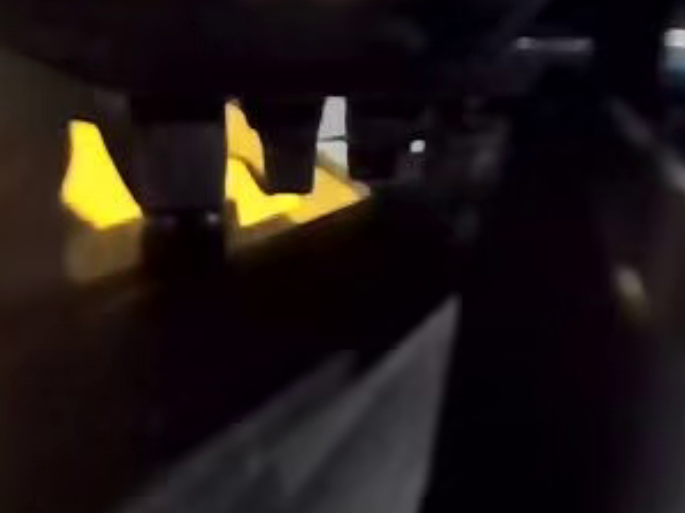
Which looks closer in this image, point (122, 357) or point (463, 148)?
point (122, 357)

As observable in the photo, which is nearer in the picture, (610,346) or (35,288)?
(610,346)

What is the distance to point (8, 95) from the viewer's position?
0.112 metres

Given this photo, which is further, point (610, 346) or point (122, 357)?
point (122, 357)

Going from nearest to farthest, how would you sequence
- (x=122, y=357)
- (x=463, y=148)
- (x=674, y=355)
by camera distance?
(x=674, y=355) < (x=122, y=357) < (x=463, y=148)

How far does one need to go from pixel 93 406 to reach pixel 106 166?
0.063 metres

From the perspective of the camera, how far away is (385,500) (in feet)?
0.326

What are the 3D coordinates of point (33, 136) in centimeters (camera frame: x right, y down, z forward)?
(-5.2, -2.0, 11.4)

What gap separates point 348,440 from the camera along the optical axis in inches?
3.48

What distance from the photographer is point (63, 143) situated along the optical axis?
120 millimetres

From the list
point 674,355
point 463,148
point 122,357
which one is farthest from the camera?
point 463,148

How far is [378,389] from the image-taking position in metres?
0.092

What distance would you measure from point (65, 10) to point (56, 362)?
0.145ft

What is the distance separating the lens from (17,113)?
0.112 meters

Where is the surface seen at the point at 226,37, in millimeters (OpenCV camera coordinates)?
(-11, -21, 63)

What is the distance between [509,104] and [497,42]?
0.011 m

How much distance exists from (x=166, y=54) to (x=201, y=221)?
5.3 centimetres

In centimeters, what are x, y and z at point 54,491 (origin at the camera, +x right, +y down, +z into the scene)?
(-2.7, 2.2, 6.7)

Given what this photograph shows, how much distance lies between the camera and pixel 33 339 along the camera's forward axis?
0.094 m

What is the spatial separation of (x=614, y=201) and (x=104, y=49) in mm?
50

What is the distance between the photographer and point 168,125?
0.109 m

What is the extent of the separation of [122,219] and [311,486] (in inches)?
2.64

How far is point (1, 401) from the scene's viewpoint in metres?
0.079
